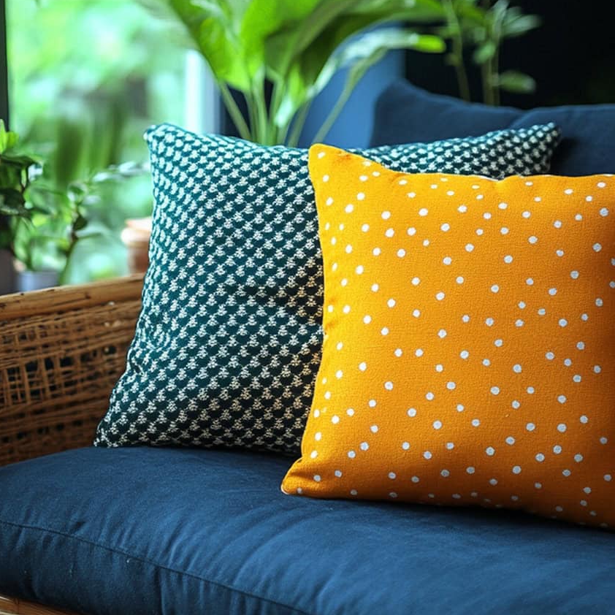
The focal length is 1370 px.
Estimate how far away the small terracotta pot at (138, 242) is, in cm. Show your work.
Edge pixels: (137, 218), (134, 275)
Actual span ≈ 8.8 cm
Span in the image = √((137 − 134)² + (275 − 218)²) = 57 px
Distance from the camera = focal length × actual span ÷ span in the image = 1370 × 8.8 ÷ 57 = 211.5 cm
